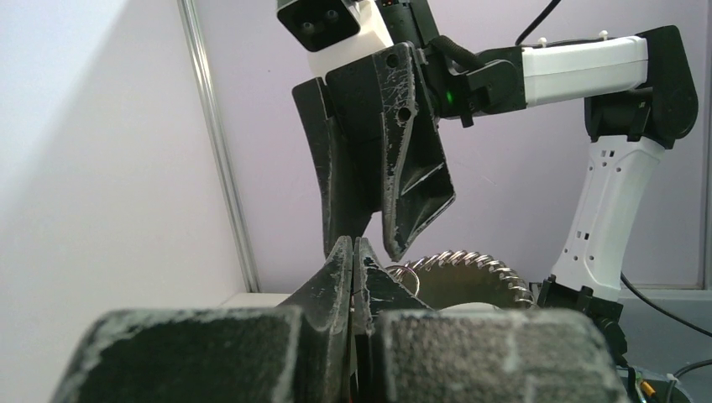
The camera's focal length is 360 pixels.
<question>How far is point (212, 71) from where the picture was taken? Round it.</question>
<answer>36 in.</answer>
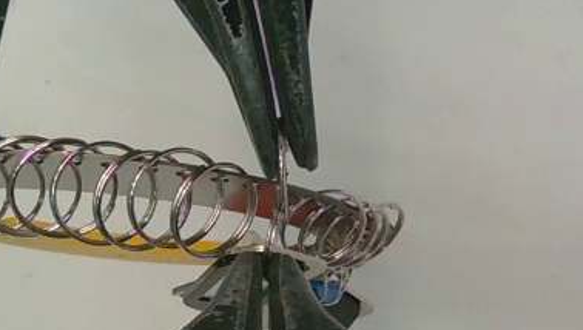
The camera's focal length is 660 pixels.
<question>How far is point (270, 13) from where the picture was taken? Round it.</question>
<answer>5 in.</answer>
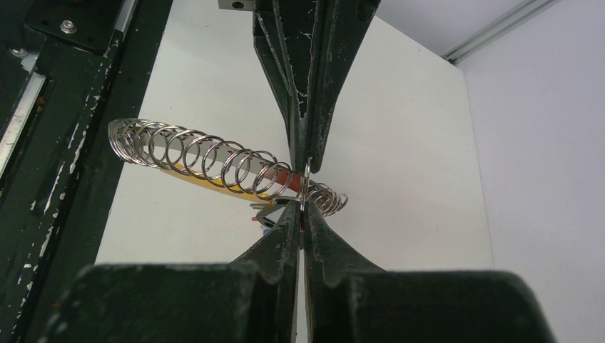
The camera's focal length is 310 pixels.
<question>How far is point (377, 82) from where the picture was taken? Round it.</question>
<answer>24 in.</answer>
